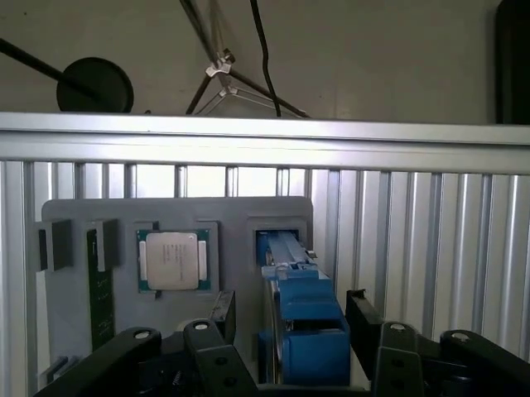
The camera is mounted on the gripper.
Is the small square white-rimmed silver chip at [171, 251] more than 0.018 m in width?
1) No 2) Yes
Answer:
2)
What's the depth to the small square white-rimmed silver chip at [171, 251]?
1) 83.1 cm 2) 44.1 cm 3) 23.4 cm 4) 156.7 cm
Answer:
3)
